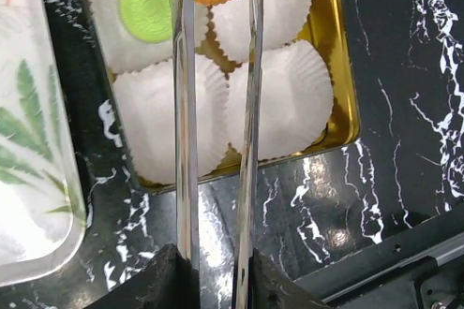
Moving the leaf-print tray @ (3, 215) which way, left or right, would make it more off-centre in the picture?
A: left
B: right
A: left
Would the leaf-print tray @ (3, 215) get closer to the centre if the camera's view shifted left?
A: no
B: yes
B: yes
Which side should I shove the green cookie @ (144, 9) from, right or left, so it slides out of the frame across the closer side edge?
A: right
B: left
A: right
